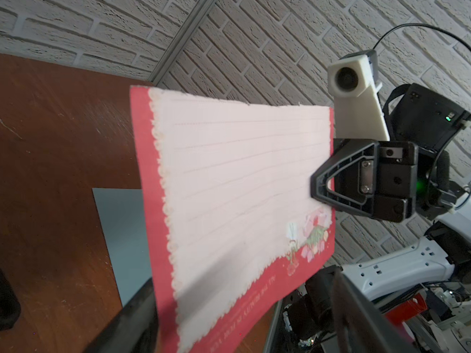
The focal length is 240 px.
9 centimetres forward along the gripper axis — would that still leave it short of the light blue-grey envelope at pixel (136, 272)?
yes
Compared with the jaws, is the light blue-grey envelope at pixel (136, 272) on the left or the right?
left
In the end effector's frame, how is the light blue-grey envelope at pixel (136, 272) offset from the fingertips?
left by 16.2 centimetres, down by 22.6 centimetres, forward by 18.4 centimetres
